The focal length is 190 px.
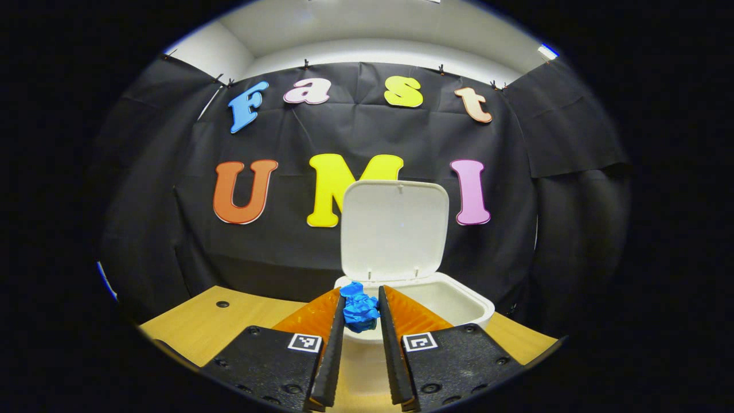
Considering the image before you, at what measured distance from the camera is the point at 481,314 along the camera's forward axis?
6.26 inches

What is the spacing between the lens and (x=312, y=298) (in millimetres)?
561

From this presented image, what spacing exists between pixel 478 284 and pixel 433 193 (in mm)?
605

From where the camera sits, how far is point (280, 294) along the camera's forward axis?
1.806 feet

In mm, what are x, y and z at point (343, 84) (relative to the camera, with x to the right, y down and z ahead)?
(-97, -679, 658)

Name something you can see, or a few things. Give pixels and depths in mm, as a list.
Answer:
- crumpled blue paper ball (359, 307): 113 mm

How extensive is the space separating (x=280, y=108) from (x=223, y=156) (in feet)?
1.106

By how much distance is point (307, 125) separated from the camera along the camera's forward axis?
62.6 cm

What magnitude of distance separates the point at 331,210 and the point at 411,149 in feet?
1.349

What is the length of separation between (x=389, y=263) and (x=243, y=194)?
596 millimetres

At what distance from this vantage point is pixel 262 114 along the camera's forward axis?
601mm

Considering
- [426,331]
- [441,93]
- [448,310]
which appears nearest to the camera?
[426,331]

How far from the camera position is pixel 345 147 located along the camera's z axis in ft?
2.093

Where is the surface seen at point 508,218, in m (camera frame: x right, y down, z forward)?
(0.599, 0.034, 0.586)

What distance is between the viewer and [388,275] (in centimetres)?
29.9

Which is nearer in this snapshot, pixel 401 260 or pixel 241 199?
pixel 401 260

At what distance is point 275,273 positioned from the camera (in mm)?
552

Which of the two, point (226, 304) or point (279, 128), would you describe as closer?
point (226, 304)
